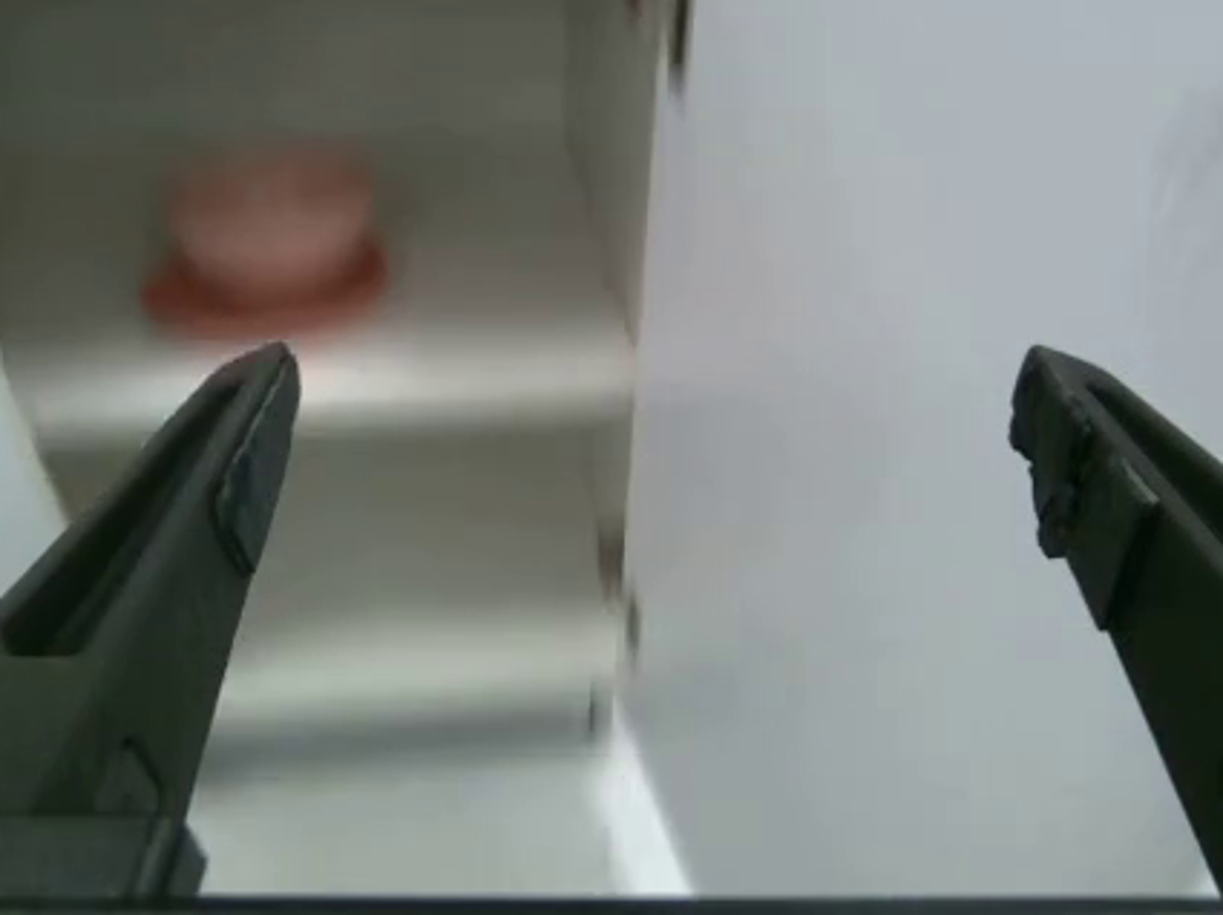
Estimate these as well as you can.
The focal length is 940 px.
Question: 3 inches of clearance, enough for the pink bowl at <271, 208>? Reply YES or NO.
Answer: NO

